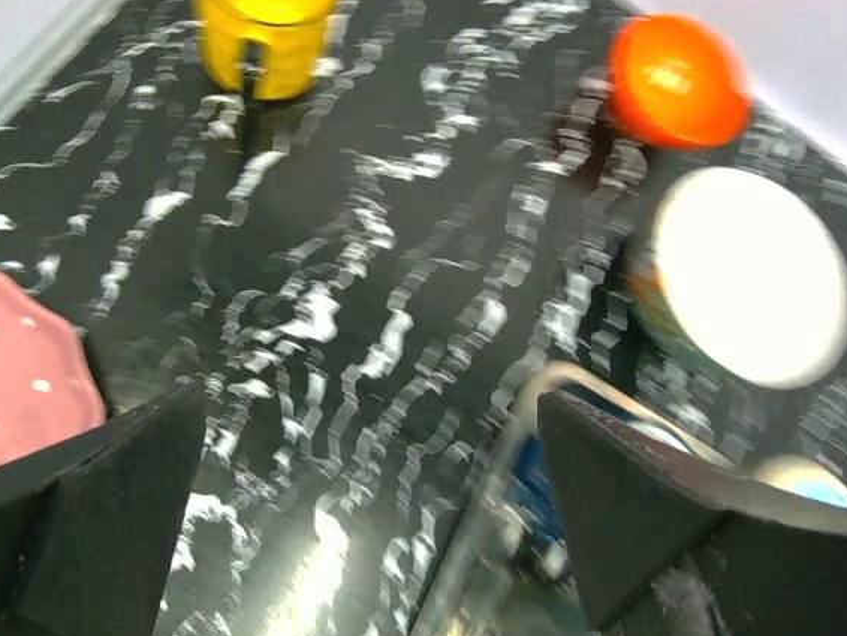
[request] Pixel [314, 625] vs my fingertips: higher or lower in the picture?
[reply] lower
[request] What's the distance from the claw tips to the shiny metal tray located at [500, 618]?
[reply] 300 millimeters
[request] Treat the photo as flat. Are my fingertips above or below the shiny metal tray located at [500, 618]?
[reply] above
